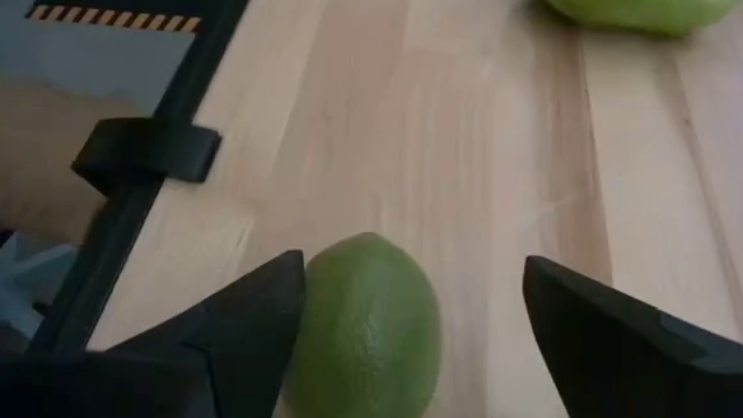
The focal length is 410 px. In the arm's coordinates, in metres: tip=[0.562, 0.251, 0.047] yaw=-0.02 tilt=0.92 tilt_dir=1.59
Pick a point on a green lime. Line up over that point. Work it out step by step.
Green lime: pixel (367, 330)
Where the gripper would land: (419, 272)
Gap right in the image ≈ -0.013 m
Gap up in the image ≈ -0.016 m
Image right, in the arm's axes = (cos(yaw), sin(yaw)) = (cos(-0.02), sin(-0.02)) = (1.000, -0.020)
Image up, in the arm's axes = (-sin(yaw), cos(yaw)) = (0.020, 1.000)
Move = gap right * image right + gap up * image up = -0.013 * (1.000, -0.020) + (-0.016) * (0.020, 1.000) = (-0.013, -0.016) m
Goal = tip + move = (0.562, 0.251) + (-0.013, -0.016) = (0.549, 0.235) m
Distance to move = sqrt((-0.013)^2 + (-0.016)^2) = 0.021 m
Lined up already (within 0.02 m)? 0.021 >= 0.02, so no
